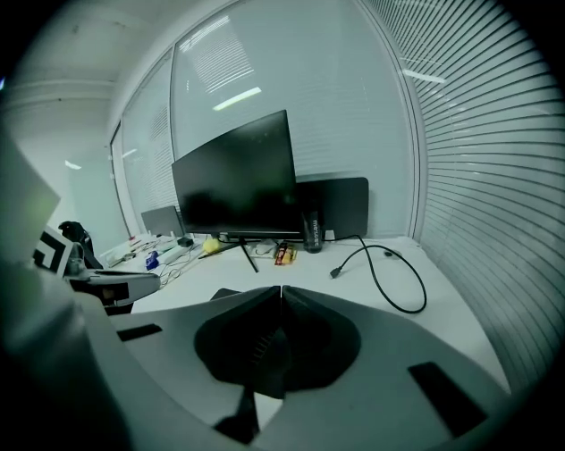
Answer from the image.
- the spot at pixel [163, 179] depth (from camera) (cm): 79.1
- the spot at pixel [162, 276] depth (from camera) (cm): 43.3
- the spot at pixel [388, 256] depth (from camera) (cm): 38.0
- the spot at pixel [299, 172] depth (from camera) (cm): 53.3
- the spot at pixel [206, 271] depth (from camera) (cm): 46.0
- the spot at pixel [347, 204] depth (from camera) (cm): 46.1
